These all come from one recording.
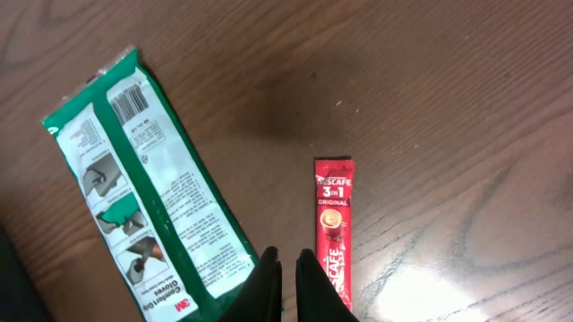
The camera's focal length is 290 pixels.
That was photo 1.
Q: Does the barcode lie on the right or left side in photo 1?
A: Left.
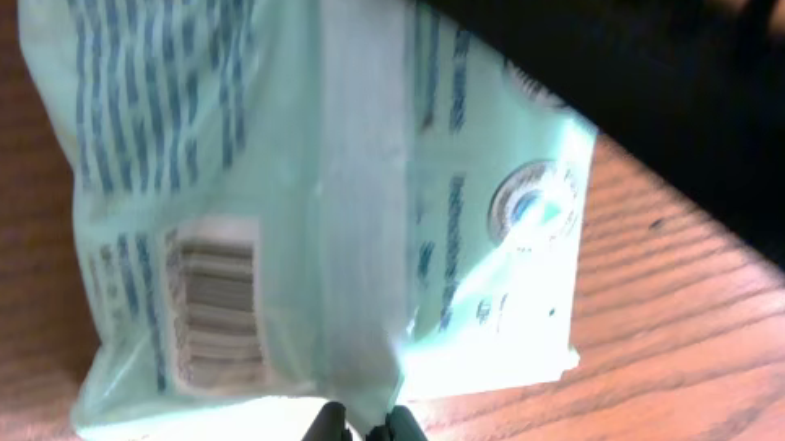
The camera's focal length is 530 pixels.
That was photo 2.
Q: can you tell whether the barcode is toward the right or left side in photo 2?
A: Left.
